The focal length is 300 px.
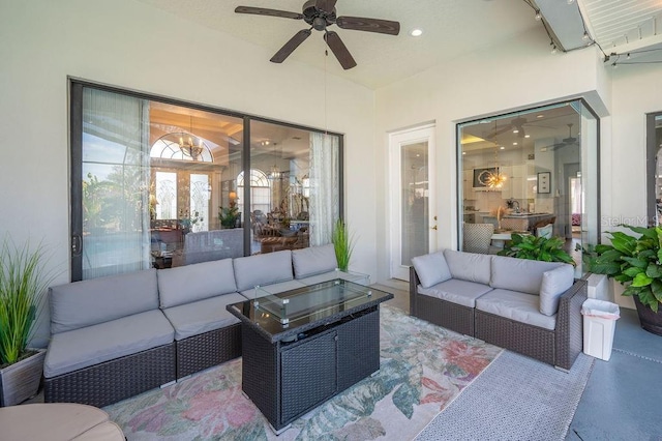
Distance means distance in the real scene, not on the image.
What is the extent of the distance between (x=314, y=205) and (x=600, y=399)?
3651 millimetres

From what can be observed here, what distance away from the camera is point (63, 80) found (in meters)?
2.58

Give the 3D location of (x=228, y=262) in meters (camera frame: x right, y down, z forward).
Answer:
(-1.15, 0.47, 3.32)

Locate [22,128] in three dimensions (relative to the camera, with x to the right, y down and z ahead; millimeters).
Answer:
(-2526, -749, 2428)

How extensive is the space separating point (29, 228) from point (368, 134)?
177 inches

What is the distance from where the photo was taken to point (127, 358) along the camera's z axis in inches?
85.7

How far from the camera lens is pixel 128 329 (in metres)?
2.34

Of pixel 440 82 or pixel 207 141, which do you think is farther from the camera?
pixel 440 82

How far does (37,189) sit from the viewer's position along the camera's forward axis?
98.3 inches

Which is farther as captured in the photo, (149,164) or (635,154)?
(635,154)

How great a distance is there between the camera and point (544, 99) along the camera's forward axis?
11.1ft

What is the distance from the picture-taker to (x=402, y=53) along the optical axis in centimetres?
396

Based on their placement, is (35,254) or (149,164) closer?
(35,254)

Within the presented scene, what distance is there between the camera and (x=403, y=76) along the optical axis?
15.3 feet

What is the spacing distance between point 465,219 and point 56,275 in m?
4.78

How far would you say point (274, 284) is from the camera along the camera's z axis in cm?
353

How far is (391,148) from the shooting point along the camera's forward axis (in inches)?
204

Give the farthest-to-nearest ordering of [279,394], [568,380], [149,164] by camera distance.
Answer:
[149,164] > [568,380] > [279,394]

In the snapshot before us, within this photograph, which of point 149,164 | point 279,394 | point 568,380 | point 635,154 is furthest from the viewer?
point 635,154

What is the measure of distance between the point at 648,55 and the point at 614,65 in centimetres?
28

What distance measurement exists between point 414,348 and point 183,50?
3.93 m

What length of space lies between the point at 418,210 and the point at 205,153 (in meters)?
3.30

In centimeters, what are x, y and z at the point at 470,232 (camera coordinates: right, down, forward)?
(206, 18, 440)
